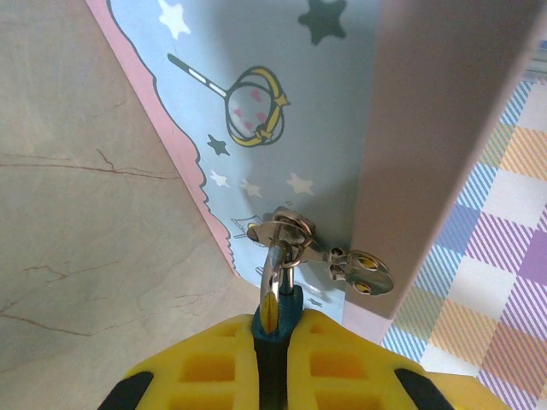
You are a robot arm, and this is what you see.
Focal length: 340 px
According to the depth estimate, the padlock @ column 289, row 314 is 8.4 centimetres from the camera.
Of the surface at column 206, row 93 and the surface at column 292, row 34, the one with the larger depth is the surface at column 206, row 93.
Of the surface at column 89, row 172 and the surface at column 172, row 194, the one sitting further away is the surface at column 172, row 194.
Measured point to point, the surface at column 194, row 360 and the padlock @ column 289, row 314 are 2.6 centimetres apart.
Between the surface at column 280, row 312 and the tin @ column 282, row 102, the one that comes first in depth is the tin @ column 282, row 102.
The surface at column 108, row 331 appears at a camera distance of 10.5 centimetres.
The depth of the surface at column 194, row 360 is 6.9 centimetres.
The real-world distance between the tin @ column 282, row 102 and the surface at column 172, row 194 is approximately 6.2 centimetres.
